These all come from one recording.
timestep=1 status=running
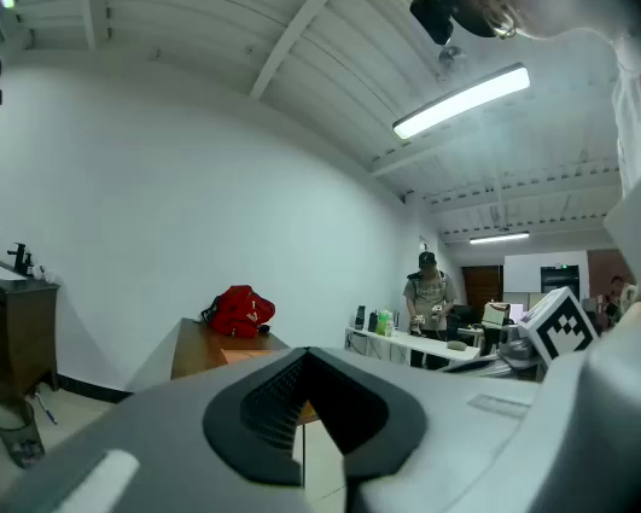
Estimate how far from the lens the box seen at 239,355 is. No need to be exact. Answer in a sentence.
The distance from the camera to the box seen at 239,355 is 0.54 meters.
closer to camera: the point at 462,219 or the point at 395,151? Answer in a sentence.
Of the point at 462,219 and the point at 395,151, the one in front from the camera's view is the point at 395,151.
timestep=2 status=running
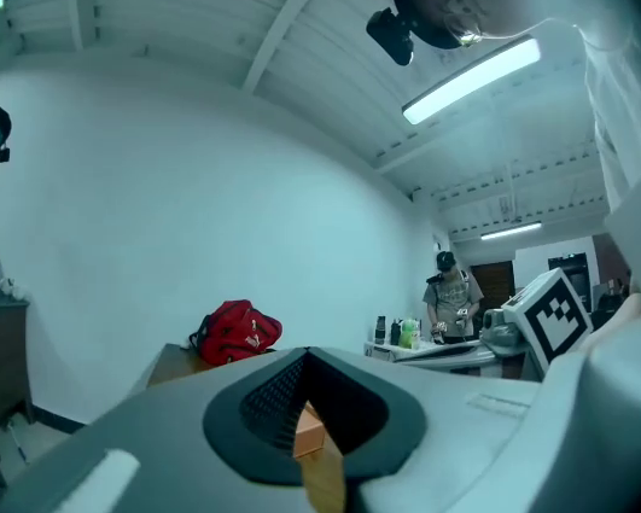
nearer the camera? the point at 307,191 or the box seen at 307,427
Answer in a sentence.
Between the point at 307,191 and the box seen at 307,427, the one closer to the camera is the box seen at 307,427.
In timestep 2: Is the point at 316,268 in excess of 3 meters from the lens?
no
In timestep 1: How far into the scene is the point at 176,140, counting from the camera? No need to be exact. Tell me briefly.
The camera depth at the point at 176,140 is 0.92 meters.
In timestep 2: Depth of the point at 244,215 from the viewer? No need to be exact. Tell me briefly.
The point at 244,215 is at a depth of 1.03 meters.
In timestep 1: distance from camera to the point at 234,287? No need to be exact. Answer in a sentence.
Relative to the camera, the point at 234,287 sits at a depth of 1.03 meters.
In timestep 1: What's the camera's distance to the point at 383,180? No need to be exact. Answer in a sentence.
Seen from the camera, the point at 383,180 lies at a depth of 2.49 meters.
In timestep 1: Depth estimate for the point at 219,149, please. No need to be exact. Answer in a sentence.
In camera coordinates, the point at 219,149 has a depth of 1.12 meters.
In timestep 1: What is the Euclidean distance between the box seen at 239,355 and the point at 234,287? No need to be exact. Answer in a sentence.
The straight-line distance between the box seen at 239,355 and the point at 234,287 is 0.58 meters.
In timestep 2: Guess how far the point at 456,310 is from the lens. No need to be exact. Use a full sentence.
The distance between the camera and the point at 456,310 comes out to 1.56 meters.
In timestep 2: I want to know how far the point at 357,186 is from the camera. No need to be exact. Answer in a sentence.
Seen from the camera, the point at 357,186 lies at a depth of 1.81 meters.
